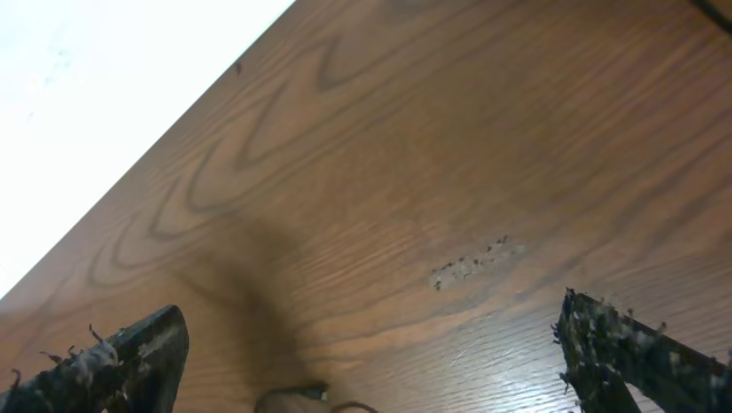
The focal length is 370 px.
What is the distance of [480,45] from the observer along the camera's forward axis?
0.291 meters

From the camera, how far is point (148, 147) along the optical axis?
502 mm

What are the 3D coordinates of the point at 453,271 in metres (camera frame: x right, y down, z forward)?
(0.072, 0.054, 0.309)

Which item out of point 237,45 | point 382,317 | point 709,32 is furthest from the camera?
point 237,45

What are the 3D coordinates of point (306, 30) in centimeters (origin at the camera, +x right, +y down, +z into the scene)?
(-6.0, -17.7, 37.1)

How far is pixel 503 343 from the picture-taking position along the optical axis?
0.291m

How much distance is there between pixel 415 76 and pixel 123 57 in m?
0.278

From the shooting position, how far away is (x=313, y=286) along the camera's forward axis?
14.94 inches

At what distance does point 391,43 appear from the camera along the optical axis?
32.8 cm

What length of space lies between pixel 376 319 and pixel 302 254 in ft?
0.331

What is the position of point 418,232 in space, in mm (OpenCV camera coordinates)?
(45, 22, 322)

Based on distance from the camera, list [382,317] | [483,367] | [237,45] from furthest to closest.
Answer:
[237,45], [382,317], [483,367]

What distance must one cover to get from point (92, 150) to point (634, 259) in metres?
0.573

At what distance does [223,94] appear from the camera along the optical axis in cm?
43.2

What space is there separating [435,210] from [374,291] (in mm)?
97

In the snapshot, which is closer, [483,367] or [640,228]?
[640,228]

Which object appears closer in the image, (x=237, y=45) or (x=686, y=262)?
(x=686, y=262)

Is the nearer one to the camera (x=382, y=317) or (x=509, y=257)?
(x=509, y=257)

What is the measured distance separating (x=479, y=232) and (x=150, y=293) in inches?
18.28

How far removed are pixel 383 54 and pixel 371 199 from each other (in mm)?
130

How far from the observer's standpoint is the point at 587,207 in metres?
0.260

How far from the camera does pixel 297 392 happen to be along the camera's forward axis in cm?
39.5

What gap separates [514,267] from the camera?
0.935 feet
